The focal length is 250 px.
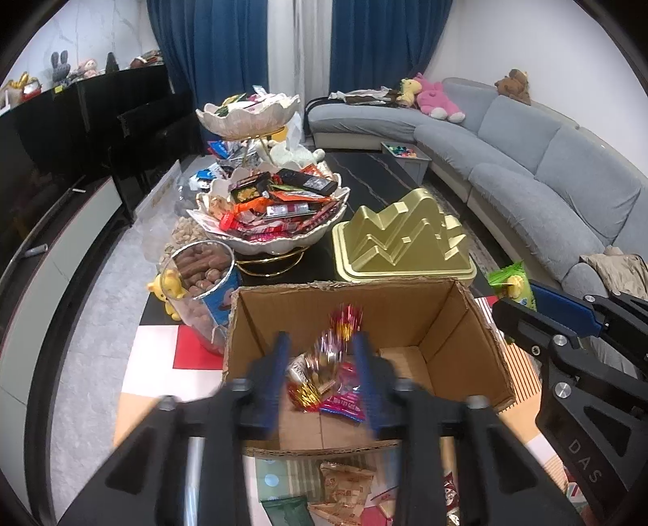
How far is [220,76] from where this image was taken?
1559 mm

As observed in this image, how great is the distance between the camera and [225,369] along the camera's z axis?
0.550 ft

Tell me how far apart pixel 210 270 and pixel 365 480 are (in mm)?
326

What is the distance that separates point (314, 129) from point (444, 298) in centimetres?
165.2

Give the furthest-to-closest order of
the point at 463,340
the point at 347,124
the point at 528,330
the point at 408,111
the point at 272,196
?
the point at 408,111, the point at 347,124, the point at 272,196, the point at 463,340, the point at 528,330

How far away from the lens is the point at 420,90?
172.3cm

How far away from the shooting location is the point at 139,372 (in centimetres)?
29.9

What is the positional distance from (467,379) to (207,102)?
2.574 metres

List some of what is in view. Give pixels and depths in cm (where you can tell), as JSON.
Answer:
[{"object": "grey sofa", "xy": [547, 173]}, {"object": "red-and-gold foil candy", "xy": [328, 356]}, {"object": "gold mountain-shaped tin", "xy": [401, 242], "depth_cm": 29.5}, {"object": "open cardboard box", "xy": [442, 320], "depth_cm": 27.4}]

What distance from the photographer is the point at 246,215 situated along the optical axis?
0.386 meters

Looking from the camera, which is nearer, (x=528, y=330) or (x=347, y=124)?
(x=528, y=330)

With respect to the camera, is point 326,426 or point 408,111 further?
point 408,111

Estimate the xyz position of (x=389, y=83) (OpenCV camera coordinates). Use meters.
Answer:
(0.678, -1.923, 1.885)

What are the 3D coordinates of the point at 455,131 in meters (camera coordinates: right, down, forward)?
(0.939, -1.006, 1.348)

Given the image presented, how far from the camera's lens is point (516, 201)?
0.739m

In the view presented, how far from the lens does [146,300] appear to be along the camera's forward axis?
0.893 meters

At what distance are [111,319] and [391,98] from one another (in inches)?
94.88

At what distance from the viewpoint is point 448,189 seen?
55.78 inches
